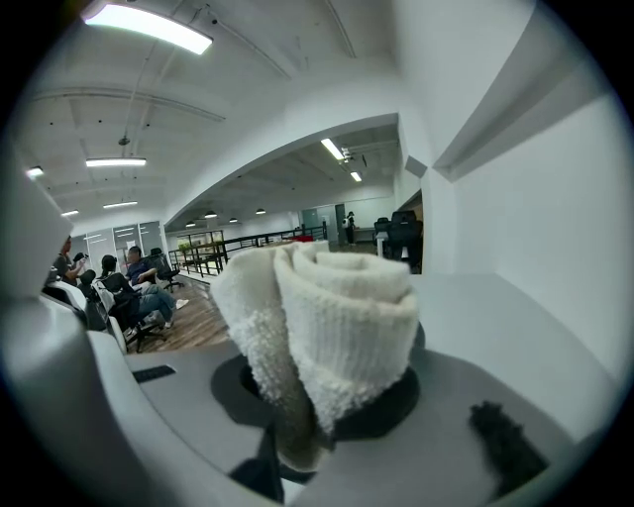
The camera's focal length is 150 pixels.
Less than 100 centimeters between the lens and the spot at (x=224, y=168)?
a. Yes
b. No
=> b
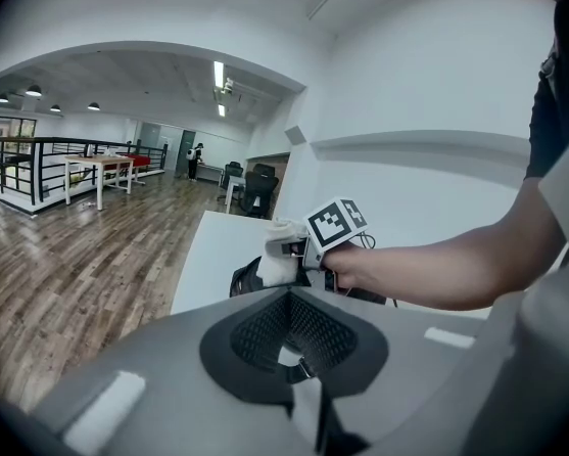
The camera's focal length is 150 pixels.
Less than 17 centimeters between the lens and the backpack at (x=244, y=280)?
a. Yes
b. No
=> b
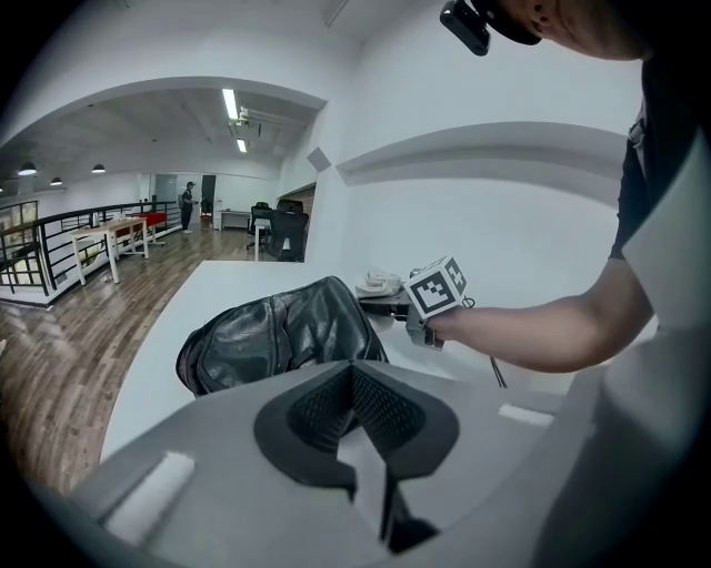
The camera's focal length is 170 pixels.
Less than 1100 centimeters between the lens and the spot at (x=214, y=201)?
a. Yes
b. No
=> a
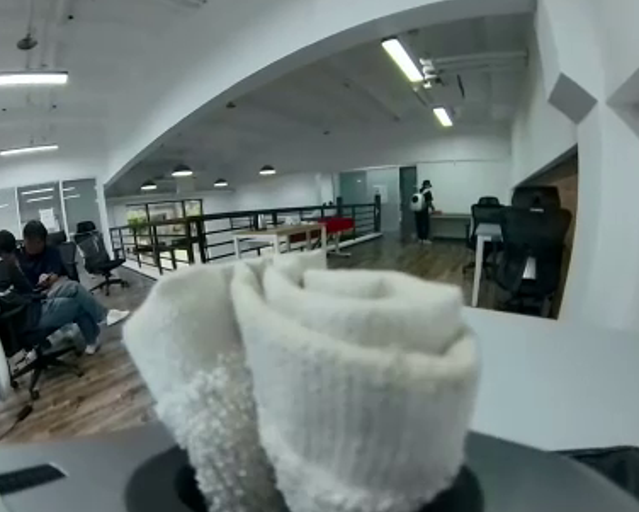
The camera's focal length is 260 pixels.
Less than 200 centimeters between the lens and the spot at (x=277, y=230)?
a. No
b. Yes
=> a
